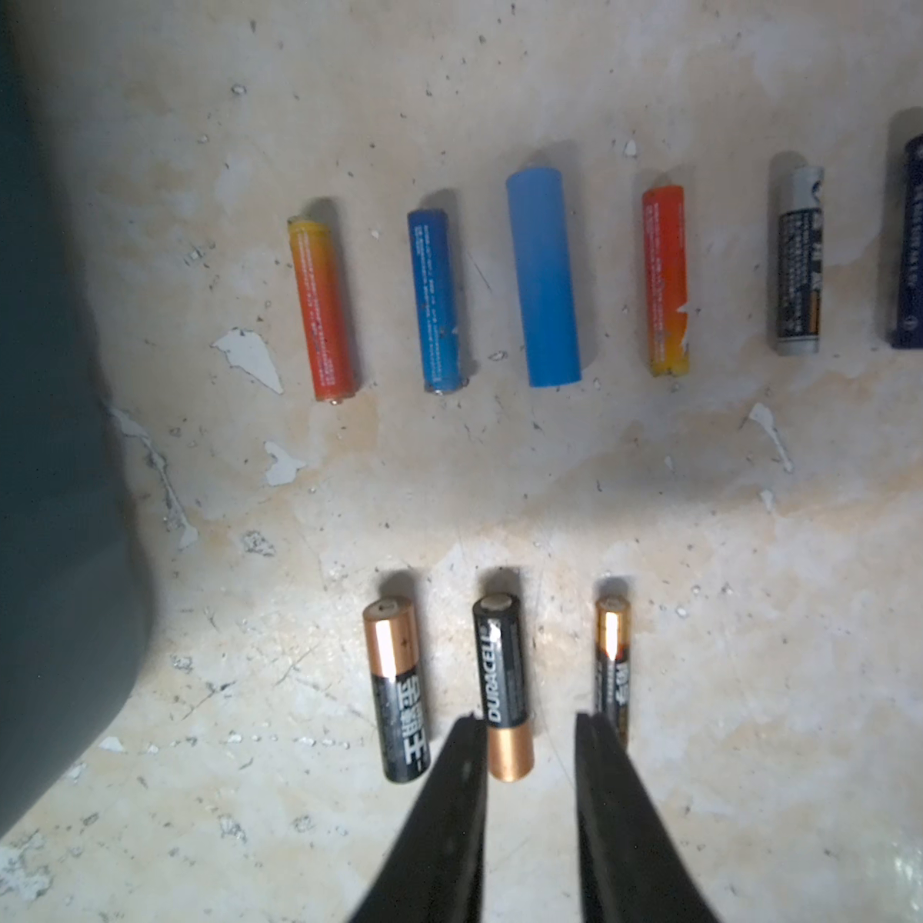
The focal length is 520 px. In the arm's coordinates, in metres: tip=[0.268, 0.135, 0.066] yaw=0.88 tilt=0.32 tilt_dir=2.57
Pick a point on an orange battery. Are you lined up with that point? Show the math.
Orange battery: at (311, 241)
Spot straight below the gripper: (516, 626)
Offset right in the picture ~ -0.051 m
Offset up in the picture ~ 0.094 m
Picture right, in the arm's axes = (cos(yaw), sin(yaw)) = (cos(0.88), sin(0.88)) = (0.637, 0.771)
Picture up, in the arm's axes = (-sin(yaw), cos(yaw)) = (-0.771, 0.637)
Move = offset right * picture right + offset up * picture up = -0.051 * (0.637, 0.771) + 0.094 * (-0.771, 0.637) = (-0.105, 0.021) m
Target = tip + move = (0.268, 0.135) + (-0.105, 0.021) = (0.163, 0.156) m
Length of the move = sqrt((-0.105)**2 + 0.021**2) = 0.107 m
Lined up (within 0.02 m)? 0.107 >= 0.02, so no
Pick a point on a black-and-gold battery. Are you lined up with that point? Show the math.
Black-and-gold battery: at (495, 610)
Spot straight below the gripper: (516, 626)
Offset right in the picture ~ -0.005 m
Offset up in the picture ~ 0.005 m
Picture right, in the arm's axes = (cos(yaw), sin(yaw)) = (cos(0.88), sin(0.88)) = (0.637, 0.771)
Picture up, in the arm's axes = (-sin(yaw), cos(yaw)) = (-0.771, 0.637)
Move = offset right * picture right + offset up * picture up = -0.005 * (0.637, 0.771) + 0.005 * (-0.771, 0.637) = (-0.007, -0.001) m
Target = tip + move = (0.268, 0.135) + (-0.007, -0.001) = (0.261, 0.134) m
Length of the move = sqrt((-0.007)**2 + (-0.001)**2) = 0.007 m
Lined up (within 0.02 m)? 0.007 < 0.02, so yes
